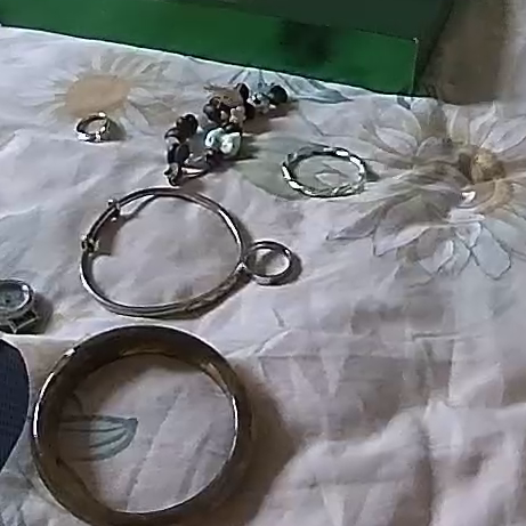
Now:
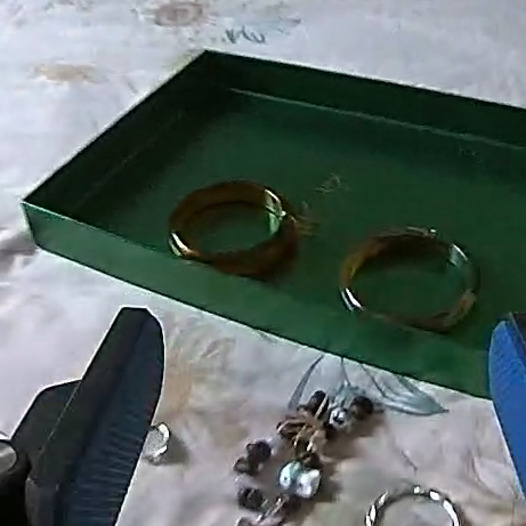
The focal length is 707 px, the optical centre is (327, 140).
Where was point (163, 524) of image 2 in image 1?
[100, 177]
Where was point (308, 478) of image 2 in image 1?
[230, 138]
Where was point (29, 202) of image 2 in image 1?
out of view
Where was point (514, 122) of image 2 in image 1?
out of view
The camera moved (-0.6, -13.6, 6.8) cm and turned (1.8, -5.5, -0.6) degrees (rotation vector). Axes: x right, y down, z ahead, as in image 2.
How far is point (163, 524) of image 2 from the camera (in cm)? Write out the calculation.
Match in image 1: (100, 177)
Lens distortion: too large to triangulate
Depth by eye ≈ 26.0 cm
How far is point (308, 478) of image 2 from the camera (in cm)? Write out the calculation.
Match in image 1: (230, 138)
Lens distortion: too large to triangulate
Depth by eye ≈ 27.6 cm
